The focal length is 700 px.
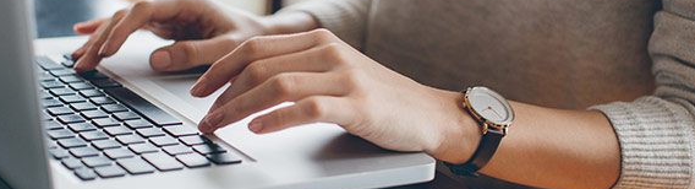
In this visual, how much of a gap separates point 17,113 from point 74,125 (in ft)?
0.47

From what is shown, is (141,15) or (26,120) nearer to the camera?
(26,120)

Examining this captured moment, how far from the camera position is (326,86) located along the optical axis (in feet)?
1.54

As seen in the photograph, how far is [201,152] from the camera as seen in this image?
1.45ft

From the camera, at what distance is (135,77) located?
63 cm

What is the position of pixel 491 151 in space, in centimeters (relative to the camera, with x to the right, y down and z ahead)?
(11, 4, 53)

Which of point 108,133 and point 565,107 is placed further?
point 565,107

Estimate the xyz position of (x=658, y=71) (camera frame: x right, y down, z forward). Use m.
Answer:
(0.30, -0.02, 0.67)

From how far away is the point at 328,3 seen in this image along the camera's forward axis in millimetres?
1008

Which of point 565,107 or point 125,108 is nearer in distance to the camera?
point 125,108

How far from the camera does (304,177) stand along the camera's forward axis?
0.41 metres

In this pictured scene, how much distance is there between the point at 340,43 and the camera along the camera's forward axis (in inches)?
20.5

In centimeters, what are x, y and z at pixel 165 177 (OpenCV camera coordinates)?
(-10, 5, 39)

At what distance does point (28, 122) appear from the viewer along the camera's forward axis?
33 cm

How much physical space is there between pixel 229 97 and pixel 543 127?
0.85 feet

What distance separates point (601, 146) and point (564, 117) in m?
0.04

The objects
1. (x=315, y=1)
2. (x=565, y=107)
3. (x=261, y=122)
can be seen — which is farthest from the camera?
(x=315, y=1)

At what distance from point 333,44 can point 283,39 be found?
4 cm

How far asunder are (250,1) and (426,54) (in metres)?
1.68

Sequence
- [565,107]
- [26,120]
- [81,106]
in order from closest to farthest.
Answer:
[26,120], [81,106], [565,107]

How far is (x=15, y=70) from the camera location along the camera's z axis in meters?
0.33

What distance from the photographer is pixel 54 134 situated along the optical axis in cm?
45

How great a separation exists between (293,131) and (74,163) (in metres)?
0.15
